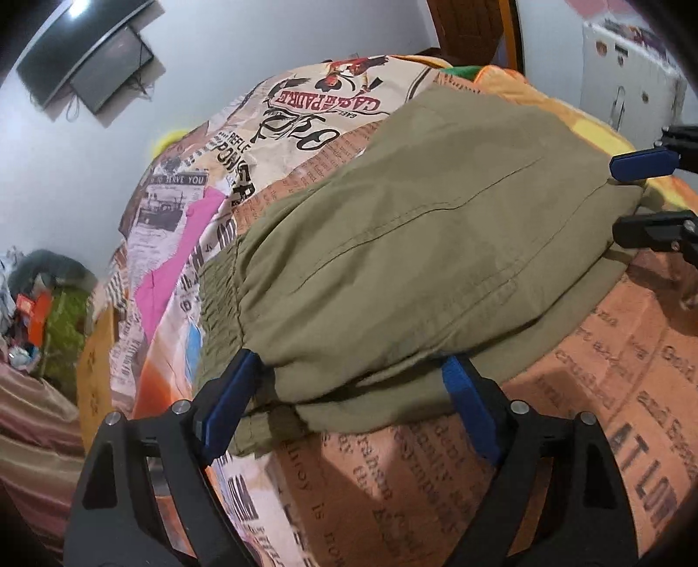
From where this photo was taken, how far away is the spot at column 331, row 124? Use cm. 34.8 centimetres
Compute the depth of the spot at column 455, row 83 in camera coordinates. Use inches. 12.5 inches
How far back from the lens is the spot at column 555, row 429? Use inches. 2.1 inches
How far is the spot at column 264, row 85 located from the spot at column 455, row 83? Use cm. 47.1 centimetres
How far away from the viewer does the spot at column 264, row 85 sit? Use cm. 52.1 centimetres
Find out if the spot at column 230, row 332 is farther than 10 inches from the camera no
